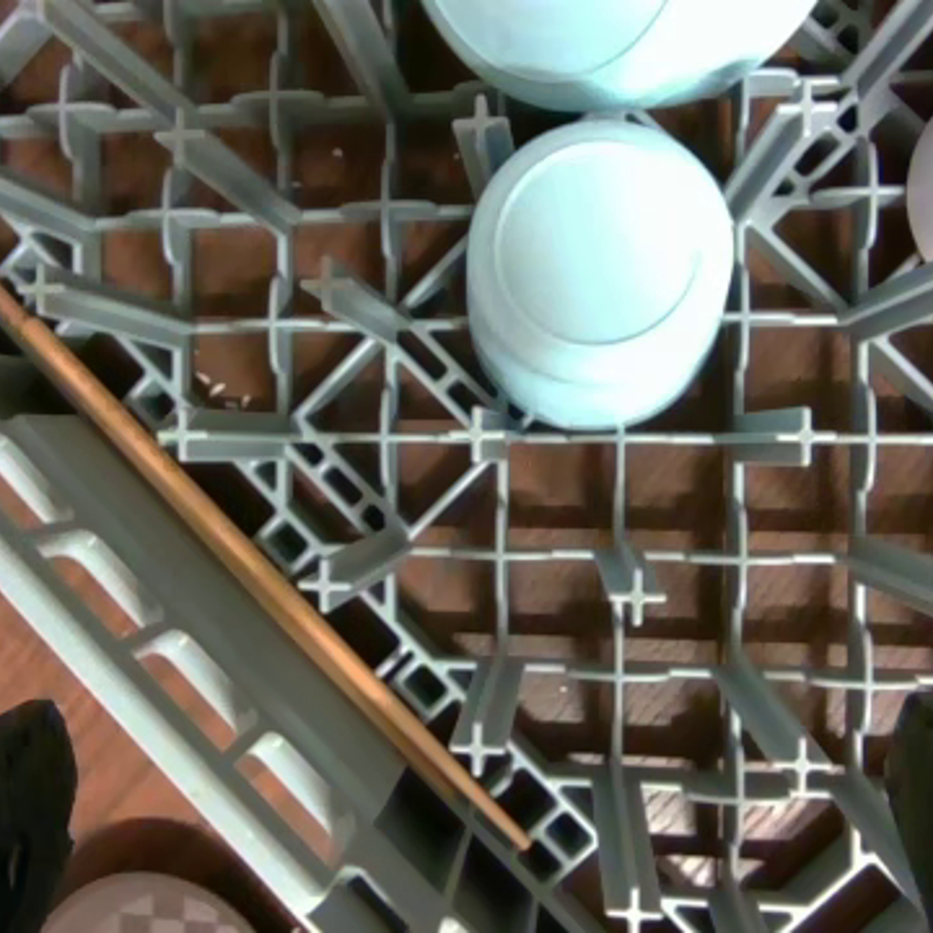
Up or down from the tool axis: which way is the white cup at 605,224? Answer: up
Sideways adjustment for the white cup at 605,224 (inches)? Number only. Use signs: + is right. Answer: +1.2
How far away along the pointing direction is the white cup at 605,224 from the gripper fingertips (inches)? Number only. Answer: 4.4
